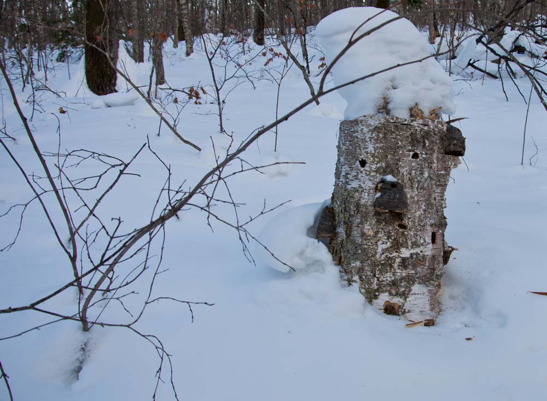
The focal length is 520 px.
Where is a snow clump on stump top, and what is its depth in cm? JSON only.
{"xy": [382, 57], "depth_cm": 151.4}
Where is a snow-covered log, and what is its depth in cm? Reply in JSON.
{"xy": [393, 210], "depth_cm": 146.4}
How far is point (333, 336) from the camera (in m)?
1.391
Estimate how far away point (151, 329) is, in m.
1.418
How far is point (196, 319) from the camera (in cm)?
144.7
